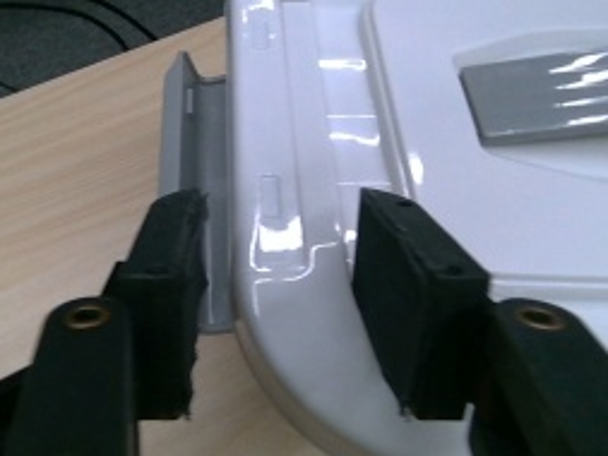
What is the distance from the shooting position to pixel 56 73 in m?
1.128

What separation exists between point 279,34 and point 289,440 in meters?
0.158

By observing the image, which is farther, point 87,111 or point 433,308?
point 87,111

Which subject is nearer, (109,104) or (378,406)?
(378,406)

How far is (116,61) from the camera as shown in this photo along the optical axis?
1.019ft

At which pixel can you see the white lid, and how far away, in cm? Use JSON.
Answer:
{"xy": [436, 174], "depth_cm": 16.9}

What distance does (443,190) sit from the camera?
16.6cm

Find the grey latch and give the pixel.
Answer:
[188,147]

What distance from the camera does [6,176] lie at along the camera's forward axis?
0.261 metres

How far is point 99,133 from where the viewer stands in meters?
0.281

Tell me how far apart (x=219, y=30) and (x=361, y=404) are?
0.955 ft

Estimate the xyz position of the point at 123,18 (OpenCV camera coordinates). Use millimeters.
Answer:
(-450, -526, 1236)

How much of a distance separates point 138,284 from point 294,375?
38 mm

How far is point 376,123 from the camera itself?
0.177 meters

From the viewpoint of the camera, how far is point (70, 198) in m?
0.259

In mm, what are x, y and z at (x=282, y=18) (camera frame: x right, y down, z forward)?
(-8, -72, 176)

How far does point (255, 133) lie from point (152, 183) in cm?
14.1

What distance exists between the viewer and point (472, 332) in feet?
0.264

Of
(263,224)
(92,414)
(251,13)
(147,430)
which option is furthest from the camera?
(147,430)
